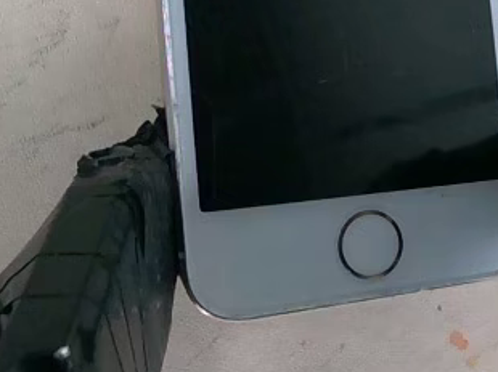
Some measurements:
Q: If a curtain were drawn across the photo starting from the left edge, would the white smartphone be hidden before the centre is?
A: No.
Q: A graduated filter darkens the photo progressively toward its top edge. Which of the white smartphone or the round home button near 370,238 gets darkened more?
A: The white smartphone.
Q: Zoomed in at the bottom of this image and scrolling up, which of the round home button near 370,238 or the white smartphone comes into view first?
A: The round home button.
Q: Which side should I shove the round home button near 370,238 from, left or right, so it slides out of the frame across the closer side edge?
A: Left.
